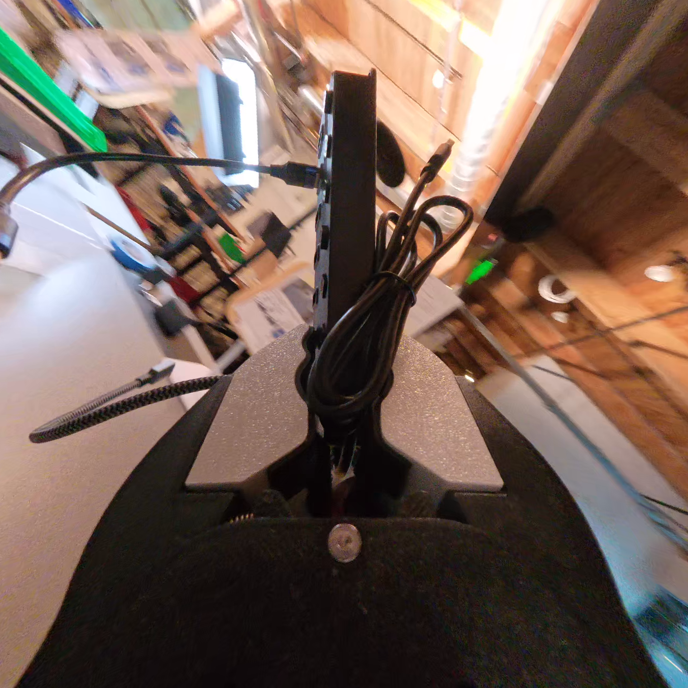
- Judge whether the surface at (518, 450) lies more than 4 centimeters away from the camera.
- yes
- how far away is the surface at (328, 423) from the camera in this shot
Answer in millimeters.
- 99 millimeters
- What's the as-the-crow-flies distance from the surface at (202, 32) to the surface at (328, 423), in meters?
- 6.201 meters
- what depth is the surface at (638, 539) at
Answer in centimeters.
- 392.7 centimeters
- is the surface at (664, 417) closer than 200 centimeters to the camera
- no
